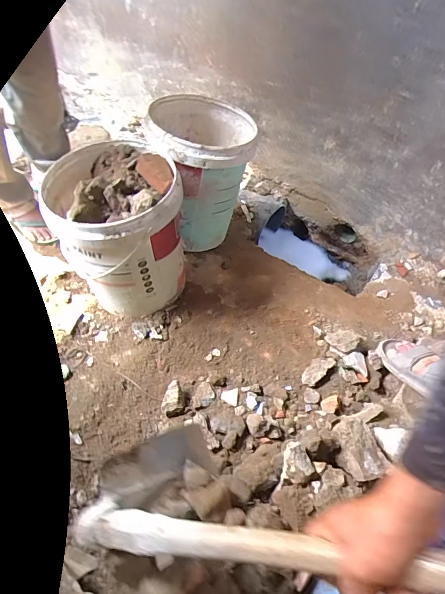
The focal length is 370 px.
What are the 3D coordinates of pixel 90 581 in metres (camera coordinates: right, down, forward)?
(-0.243, 0.525, 0.692)

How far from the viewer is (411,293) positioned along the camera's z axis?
1.14m

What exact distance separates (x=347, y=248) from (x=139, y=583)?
1.17 m

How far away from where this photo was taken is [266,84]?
3.875 ft

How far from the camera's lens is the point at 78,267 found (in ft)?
2.85

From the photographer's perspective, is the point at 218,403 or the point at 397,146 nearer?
the point at 218,403

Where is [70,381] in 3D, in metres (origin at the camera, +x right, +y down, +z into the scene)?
(-0.386, 0.216, 0.952)

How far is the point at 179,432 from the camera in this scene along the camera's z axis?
69.2 cm

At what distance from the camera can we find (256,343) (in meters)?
1.00

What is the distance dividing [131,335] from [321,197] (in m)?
0.80

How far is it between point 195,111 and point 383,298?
0.77 metres

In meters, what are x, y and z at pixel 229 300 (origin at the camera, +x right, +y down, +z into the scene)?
(0.019, 0.010, 1.075)

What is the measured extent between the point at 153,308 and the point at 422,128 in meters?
0.85

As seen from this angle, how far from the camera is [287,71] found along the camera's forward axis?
1.18 metres

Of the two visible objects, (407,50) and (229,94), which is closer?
(407,50)

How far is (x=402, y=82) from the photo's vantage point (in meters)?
0.93

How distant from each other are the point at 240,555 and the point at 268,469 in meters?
0.33

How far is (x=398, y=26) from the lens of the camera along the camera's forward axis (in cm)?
84.7

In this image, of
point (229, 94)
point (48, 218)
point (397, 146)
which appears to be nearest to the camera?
point (48, 218)

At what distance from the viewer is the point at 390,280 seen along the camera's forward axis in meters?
1.15

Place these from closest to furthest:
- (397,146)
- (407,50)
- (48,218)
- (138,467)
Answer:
(138,467) → (48,218) → (407,50) → (397,146)

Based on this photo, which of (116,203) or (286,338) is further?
(286,338)

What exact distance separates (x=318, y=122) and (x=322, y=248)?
474mm
